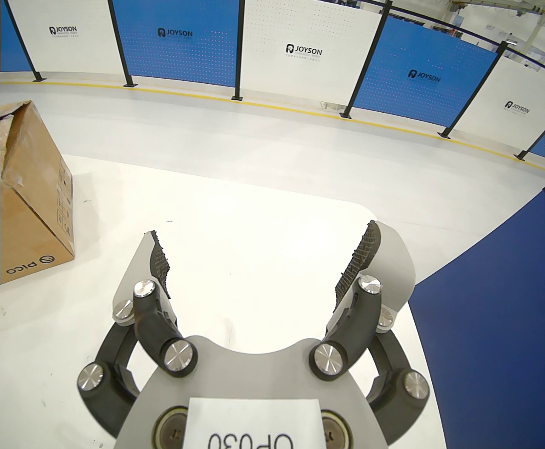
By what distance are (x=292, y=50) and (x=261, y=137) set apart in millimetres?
1154

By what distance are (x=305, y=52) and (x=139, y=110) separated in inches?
73.72

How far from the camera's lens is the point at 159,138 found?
5.672ft

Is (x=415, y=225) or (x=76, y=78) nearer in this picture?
(x=415, y=225)

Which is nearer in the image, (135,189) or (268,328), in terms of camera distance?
(268,328)

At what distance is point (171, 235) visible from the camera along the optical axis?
0.37 meters

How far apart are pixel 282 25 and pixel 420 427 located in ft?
9.42

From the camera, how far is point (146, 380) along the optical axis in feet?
0.78

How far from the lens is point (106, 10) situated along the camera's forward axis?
2.06 metres

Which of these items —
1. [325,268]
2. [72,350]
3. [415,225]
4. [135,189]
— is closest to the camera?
[72,350]

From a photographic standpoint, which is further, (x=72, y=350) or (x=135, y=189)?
(x=135, y=189)

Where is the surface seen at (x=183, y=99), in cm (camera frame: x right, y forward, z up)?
(-84.1, 235.1, 140.1)

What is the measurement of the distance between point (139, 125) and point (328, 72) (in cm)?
210.6

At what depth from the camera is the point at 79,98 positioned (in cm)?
218.2

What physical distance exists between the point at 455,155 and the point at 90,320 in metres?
3.41

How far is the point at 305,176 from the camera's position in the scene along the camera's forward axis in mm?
1567

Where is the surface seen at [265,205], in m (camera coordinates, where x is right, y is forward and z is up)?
(0.019, 0.445, 0.030)

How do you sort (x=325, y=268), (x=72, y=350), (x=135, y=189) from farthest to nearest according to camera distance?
(x=135, y=189)
(x=325, y=268)
(x=72, y=350)

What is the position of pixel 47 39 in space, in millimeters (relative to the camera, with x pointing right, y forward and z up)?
(-2599, 2302, 2301)

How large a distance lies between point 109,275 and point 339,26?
2850 millimetres

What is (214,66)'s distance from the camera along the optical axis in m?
2.34

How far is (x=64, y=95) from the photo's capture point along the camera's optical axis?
87.13 inches

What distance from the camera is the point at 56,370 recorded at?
0.23 meters
